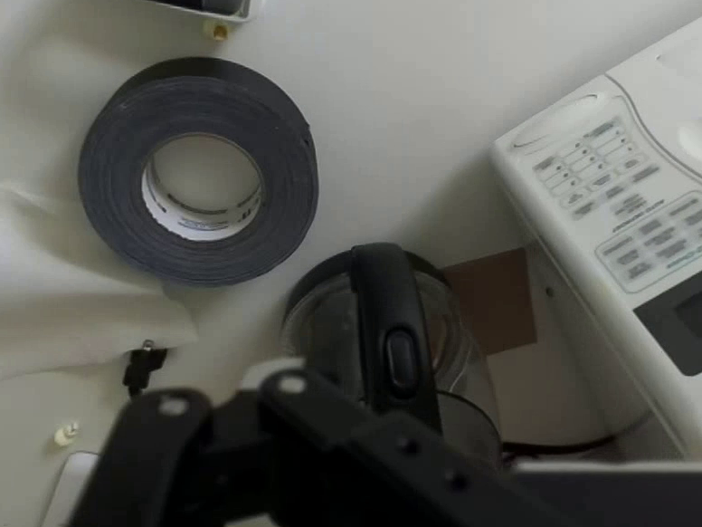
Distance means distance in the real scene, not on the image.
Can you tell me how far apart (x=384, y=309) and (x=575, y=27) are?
0.256 meters

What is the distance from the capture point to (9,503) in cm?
62.1

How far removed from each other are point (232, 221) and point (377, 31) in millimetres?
165

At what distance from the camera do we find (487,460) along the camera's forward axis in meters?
0.399

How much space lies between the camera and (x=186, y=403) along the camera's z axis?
0.112 meters

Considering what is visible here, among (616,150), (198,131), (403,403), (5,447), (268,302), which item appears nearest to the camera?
(403,403)

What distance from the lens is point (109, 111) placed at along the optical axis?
0.406 meters

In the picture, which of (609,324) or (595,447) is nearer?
(609,324)

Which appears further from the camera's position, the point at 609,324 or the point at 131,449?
the point at 609,324

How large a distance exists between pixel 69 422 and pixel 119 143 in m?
0.279

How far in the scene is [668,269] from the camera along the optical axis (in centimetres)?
28.5

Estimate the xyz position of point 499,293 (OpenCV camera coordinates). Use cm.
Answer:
(12.9, 2.6, 56.8)

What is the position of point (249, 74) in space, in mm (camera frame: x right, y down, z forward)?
(-66, -124, 438)

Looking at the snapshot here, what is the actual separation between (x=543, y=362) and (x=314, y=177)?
0.306 m

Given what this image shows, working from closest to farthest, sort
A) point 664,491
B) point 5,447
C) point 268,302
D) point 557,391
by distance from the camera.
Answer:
1. point 664,491
2. point 268,302
3. point 5,447
4. point 557,391

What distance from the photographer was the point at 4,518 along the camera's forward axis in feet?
2.064

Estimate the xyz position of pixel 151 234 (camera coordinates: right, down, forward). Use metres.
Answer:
(-0.133, -0.020, 0.458)

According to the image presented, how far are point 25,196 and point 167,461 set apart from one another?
43.8 cm

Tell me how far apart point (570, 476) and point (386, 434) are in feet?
0.088

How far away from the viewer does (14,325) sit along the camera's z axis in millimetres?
515

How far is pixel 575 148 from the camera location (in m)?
0.395

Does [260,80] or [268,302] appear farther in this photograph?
[268,302]

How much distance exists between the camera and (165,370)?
0.572 m
